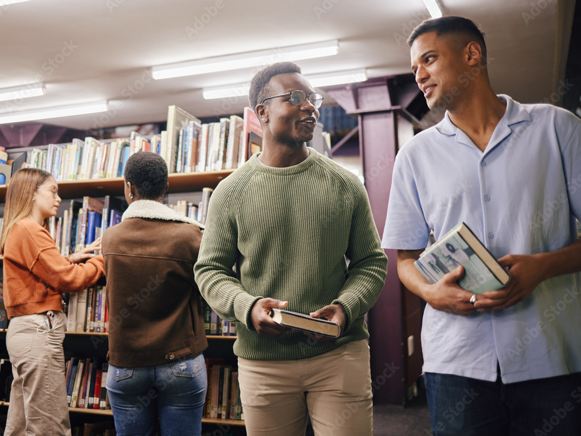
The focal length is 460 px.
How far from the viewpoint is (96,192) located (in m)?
3.50

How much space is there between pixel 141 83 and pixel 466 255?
5296mm

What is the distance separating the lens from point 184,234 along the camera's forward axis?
2141 mm

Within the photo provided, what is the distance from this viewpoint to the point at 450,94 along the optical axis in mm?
1264

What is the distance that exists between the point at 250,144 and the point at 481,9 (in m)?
2.59

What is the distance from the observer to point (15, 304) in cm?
261

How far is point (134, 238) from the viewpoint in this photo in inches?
81.1

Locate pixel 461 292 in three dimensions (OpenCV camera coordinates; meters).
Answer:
(0.41, 0.18, 1.11)

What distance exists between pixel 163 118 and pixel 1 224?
3.71 m

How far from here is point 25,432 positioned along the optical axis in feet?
8.33

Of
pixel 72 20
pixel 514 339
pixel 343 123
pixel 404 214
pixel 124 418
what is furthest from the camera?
pixel 343 123

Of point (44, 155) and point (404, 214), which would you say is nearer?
point (404, 214)

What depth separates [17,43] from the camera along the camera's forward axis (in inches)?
177

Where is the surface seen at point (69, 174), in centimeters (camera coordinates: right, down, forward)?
(-160, -31, 334)

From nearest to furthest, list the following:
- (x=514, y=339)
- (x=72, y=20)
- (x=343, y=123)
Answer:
(x=514, y=339) < (x=72, y=20) < (x=343, y=123)

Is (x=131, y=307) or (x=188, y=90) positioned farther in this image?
(x=188, y=90)

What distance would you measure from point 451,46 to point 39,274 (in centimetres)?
246

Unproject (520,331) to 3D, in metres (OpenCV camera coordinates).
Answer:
(0.55, 0.27, 1.11)

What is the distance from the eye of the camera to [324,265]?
1.41 m

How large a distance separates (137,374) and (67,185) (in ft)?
6.23

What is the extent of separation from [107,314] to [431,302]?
7.86 feet

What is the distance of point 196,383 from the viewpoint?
201cm

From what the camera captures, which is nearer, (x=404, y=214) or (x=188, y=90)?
(x=404, y=214)
